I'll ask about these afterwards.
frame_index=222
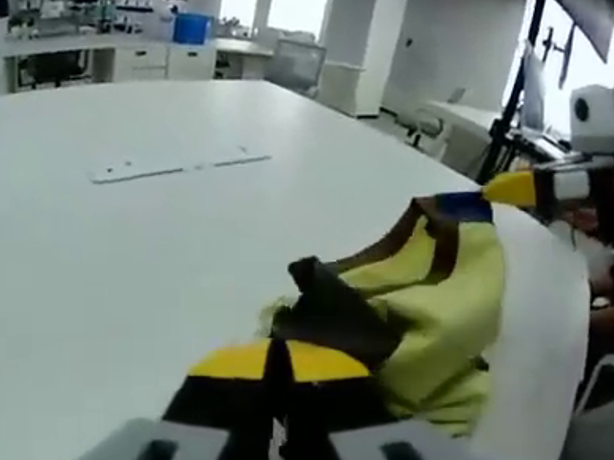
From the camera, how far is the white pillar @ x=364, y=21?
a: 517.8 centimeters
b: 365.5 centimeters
b
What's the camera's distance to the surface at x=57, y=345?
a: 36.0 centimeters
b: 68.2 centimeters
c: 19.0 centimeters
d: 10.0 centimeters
c
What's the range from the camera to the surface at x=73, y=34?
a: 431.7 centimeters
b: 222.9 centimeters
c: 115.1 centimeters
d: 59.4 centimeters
b
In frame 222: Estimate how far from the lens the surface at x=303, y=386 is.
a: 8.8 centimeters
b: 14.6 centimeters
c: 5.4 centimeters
a
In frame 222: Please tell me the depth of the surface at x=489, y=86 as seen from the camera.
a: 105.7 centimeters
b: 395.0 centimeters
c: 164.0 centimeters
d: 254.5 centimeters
b
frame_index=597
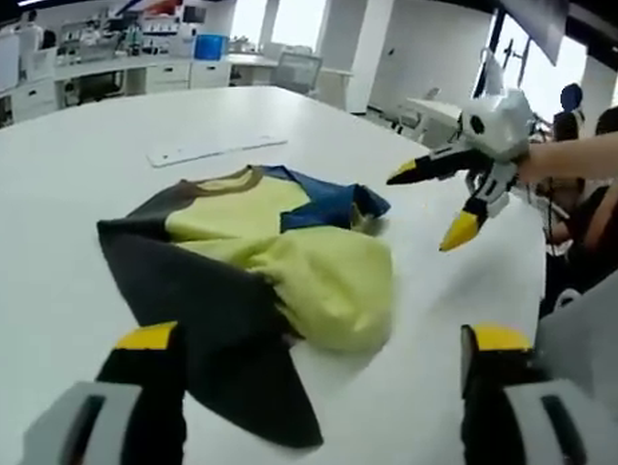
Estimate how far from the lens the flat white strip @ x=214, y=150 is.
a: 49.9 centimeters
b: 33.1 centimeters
a
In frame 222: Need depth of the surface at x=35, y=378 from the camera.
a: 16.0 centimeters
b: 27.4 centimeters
a
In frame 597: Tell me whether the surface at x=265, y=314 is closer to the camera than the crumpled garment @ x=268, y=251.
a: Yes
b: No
a
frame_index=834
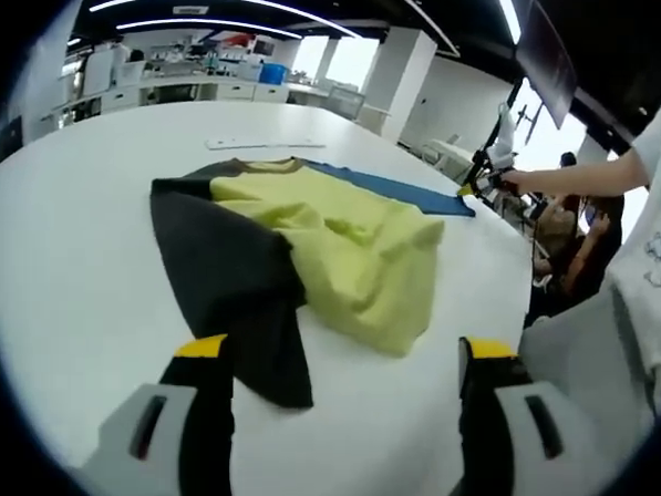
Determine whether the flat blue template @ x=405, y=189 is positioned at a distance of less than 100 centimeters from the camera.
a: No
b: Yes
b
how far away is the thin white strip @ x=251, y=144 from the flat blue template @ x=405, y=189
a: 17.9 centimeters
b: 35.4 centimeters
b
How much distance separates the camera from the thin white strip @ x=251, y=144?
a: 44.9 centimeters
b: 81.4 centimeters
a
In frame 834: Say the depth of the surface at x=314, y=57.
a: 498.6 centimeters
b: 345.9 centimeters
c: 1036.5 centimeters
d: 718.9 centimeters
a
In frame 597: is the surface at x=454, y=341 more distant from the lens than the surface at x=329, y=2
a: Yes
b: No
b
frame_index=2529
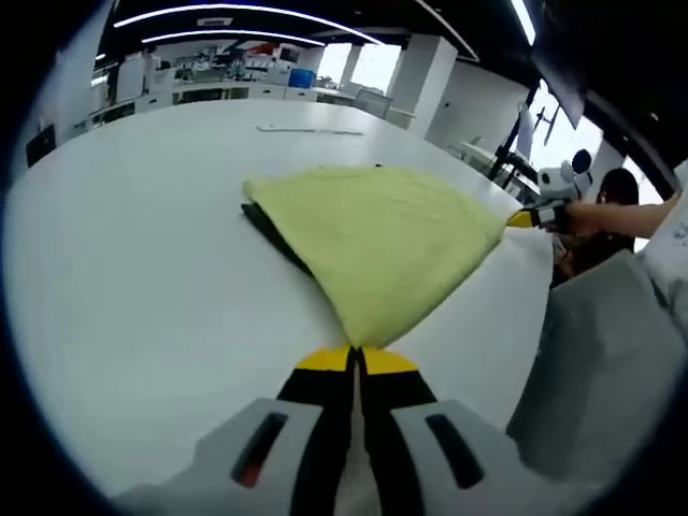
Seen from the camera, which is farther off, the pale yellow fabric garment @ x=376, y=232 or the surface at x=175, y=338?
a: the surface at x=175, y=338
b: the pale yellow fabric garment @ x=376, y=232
b
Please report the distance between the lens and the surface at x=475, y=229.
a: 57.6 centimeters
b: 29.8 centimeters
b
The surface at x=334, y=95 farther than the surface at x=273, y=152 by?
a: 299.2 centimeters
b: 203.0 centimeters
b
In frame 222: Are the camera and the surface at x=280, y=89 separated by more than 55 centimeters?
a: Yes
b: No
a
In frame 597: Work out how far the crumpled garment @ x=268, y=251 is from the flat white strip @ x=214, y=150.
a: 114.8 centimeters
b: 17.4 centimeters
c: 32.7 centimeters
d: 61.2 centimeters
c
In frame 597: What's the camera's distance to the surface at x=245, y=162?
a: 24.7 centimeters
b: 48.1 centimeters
b
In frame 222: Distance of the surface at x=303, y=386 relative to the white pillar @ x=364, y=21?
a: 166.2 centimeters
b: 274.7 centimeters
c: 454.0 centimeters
c
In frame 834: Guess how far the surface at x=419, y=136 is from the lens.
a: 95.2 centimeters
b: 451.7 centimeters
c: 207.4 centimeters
b
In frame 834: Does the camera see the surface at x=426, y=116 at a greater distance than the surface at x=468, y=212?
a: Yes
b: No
a
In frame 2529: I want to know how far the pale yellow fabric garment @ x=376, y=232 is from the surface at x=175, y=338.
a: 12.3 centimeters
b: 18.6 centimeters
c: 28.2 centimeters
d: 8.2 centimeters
b
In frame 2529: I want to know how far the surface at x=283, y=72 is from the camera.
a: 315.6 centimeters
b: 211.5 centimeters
b
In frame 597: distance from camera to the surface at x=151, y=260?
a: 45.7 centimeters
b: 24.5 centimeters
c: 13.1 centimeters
b
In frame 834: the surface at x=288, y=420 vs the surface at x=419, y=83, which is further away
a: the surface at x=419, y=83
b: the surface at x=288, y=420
a
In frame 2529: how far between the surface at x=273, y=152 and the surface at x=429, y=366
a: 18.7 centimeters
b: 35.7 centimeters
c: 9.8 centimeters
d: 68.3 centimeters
b
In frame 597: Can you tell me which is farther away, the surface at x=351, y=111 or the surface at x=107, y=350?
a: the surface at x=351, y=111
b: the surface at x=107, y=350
a
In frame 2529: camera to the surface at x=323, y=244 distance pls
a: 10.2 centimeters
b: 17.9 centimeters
b
